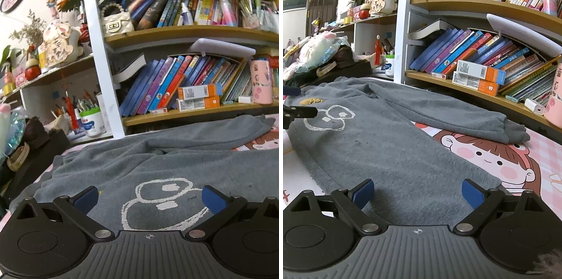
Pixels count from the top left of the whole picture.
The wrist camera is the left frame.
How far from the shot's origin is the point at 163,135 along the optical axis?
0.425 meters

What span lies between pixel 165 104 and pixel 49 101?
2.067ft

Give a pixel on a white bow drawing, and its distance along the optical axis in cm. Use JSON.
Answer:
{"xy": [162, 199], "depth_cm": 19.7}

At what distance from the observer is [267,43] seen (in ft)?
1.445

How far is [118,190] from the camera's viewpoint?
22.4cm

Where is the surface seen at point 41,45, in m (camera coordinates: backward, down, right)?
(-0.433, -0.349, -0.368)

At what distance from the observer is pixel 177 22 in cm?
45.9

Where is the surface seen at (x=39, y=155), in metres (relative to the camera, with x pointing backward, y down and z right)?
(-0.402, 0.042, -0.297)

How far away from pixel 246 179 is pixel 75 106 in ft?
2.300

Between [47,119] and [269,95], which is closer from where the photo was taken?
[269,95]

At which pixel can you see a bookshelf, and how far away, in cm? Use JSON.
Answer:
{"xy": [193, 111], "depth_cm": 49.5}

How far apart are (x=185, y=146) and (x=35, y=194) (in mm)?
303

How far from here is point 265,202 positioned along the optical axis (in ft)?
0.227

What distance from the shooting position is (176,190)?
0.690ft

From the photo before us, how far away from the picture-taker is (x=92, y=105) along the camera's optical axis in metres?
0.683

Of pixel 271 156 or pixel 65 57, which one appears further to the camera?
pixel 65 57

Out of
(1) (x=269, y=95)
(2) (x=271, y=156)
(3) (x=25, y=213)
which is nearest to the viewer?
(3) (x=25, y=213)

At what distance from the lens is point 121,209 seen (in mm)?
192

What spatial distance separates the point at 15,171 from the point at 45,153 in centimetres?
11.3
